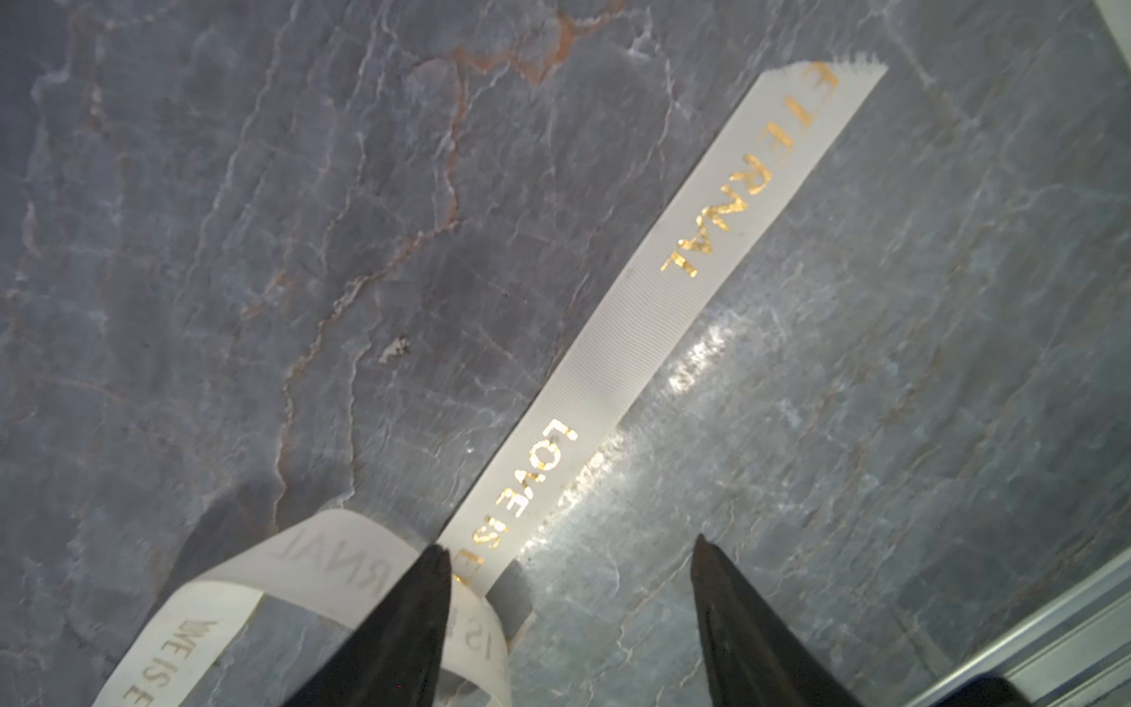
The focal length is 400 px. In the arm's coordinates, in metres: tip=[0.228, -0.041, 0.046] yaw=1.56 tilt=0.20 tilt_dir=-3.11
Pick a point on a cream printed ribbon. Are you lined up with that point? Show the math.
Cream printed ribbon: at (791, 101)
Spot straight below the gripper: (567, 474)
Error right in the image ≈ 0.057 m
Error up in the image ≈ 0.102 m
Image right, in the arm's axes = (cos(yaw), sin(yaw)) = (cos(1.56), sin(1.56)) = (0.011, 1.000)
Image up, in the arm's axes = (-sin(yaw), cos(yaw)) = (-1.000, 0.011)
Move = error right × image right + error up × image up = 0.057 × (0.011, 1.000) + 0.102 × (-1.000, 0.011) = (-0.101, 0.058) m
Goal = tip + move = (0.228, -0.041) + (-0.101, 0.058) = (0.127, 0.017) m
Distance to move = √((-0.101)² + 0.058²) = 0.116 m
Lined up (within 0.02 m)? 0.116 ≥ 0.02, so no
